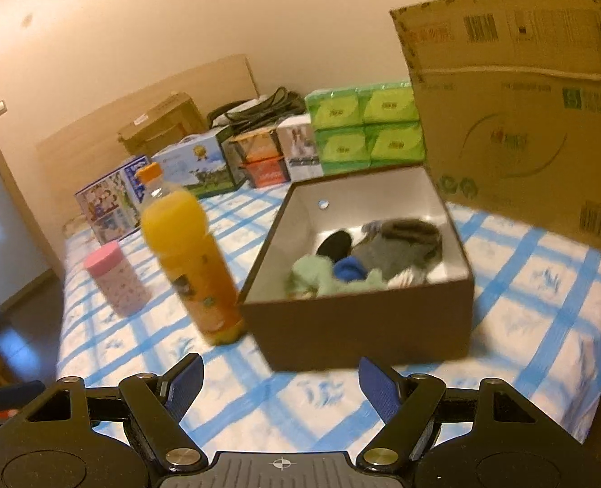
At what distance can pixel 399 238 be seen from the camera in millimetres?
464

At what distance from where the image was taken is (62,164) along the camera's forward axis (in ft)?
4.708

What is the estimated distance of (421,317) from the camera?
309 millimetres

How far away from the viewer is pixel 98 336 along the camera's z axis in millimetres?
568

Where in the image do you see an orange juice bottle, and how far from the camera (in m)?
(191, 255), 0.410 m

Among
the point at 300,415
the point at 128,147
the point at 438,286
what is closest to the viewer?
the point at 438,286

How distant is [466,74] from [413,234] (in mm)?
290

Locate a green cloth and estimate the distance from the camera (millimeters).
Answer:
[313,275], 446 millimeters

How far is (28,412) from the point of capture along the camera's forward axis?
0.057 metres

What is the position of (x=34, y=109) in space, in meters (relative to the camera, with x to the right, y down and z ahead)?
(-1.410, -0.782, 1.294)

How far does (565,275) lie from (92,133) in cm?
195.7

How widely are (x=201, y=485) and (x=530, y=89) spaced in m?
0.560

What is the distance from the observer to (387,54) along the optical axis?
3.842ft

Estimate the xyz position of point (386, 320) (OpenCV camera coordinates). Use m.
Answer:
(0.085, 0.073, 0.318)

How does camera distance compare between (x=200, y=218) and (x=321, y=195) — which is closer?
(x=200, y=218)

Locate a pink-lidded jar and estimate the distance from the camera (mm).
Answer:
[116,277], 578 mm

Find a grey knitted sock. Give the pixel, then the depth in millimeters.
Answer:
(399, 246), 448 millimeters

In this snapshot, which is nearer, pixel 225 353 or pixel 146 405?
pixel 146 405

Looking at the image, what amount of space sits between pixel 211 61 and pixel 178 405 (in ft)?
6.910

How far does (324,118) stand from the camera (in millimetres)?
738

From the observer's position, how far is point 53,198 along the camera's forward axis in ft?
4.814
